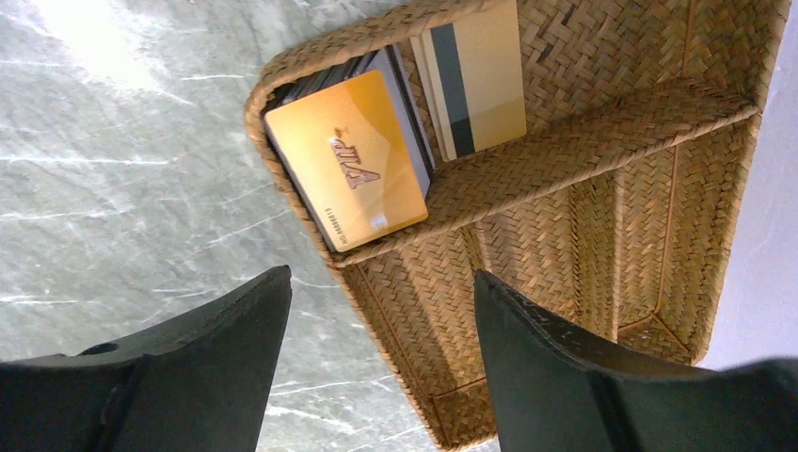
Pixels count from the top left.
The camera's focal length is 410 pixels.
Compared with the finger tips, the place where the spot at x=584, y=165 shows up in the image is higher.
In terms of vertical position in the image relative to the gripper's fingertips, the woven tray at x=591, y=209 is further up.
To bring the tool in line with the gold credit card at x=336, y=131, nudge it left.
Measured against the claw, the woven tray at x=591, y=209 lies right.
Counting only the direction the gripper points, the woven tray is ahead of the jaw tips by 10.3 cm.
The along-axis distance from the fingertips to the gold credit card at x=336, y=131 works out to 7.1 cm.
